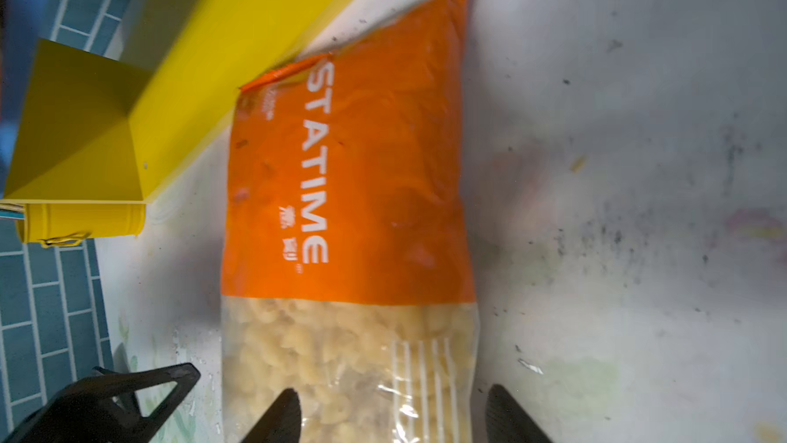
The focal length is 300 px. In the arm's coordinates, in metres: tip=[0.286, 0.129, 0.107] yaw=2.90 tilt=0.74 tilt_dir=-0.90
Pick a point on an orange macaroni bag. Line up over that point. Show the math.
Orange macaroni bag: pixel (349, 321)
Spot straight below the gripper: (427, 363)
Error right in the image ≈ -0.036 m
Error up in the image ≈ 0.011 m
Image right, in the arm's axes = (cos(yaw), sin(yaw)) = (cos(2.90), sin(2.90)) = (-0.971, 0.239)
Image up, in the arm's axes = (-sin(yaw), cos(yaw)) = (-0.239, -0.971)
Move = error right * image right + error up * image up = -0.036 * (-0.971, 0.239) + 0.011 * (-0.239, -0.971) = (0.032, -0.019) m
New position = tip + move = (0.286, 0.129) + (0.032, -0.019) = (0.318, 0.110) m
Distance to move = sqrt(0.032^2 + (-0.019)^2) = 0.037 m
Lined up before the move (within 0.02 m)? 0.037 >= 0.02, so no
